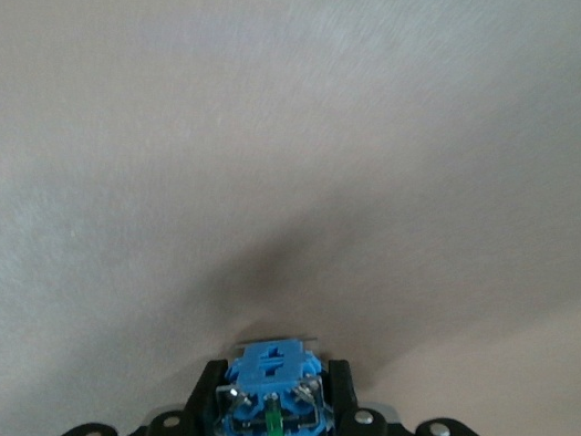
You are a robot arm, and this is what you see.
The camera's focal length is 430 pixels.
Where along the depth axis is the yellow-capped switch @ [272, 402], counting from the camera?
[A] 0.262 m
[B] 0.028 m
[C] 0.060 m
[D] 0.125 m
D

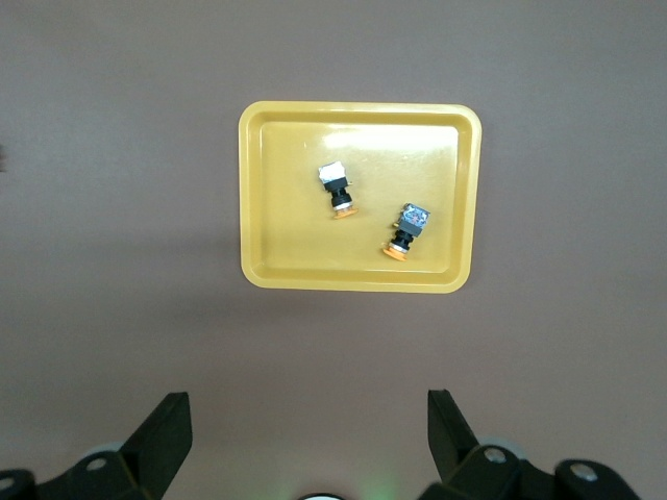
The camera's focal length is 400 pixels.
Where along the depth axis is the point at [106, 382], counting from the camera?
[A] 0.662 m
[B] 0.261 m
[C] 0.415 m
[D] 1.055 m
A

